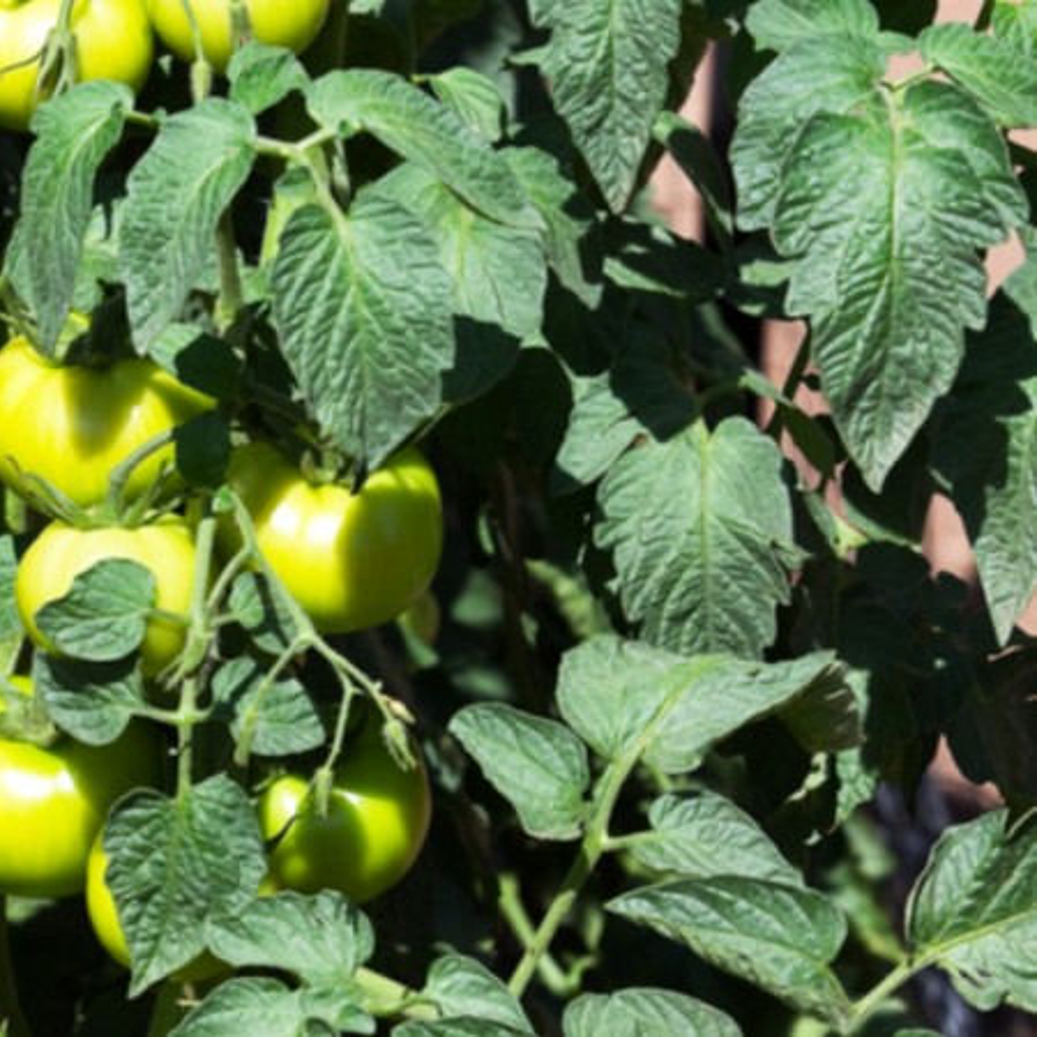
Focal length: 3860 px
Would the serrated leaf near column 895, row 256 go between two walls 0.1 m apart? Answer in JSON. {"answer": true}
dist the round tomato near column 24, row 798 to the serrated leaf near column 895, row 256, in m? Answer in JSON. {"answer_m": 0.288}
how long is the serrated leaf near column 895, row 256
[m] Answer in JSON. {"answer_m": 0.107}
